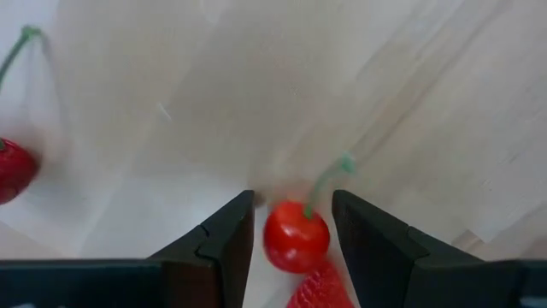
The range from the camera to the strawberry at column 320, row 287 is 11.7 centimeters.
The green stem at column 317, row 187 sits 9.9 centimeters from the camera.
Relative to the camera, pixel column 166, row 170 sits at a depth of 10.1 centimeters.
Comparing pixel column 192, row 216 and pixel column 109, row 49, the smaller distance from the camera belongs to pixel column 109, row 49.
